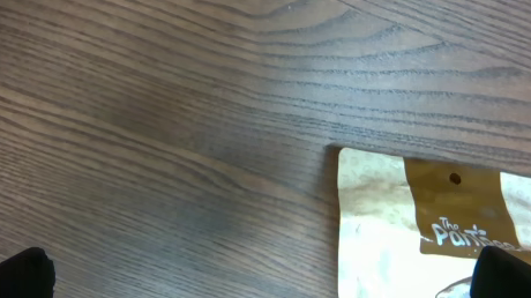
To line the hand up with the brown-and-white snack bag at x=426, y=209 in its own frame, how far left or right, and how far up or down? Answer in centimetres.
11.2 cm right, 7.5 cm down
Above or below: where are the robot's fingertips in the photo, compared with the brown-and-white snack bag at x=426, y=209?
below
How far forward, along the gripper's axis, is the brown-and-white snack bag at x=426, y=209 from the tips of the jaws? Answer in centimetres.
12.5 cm
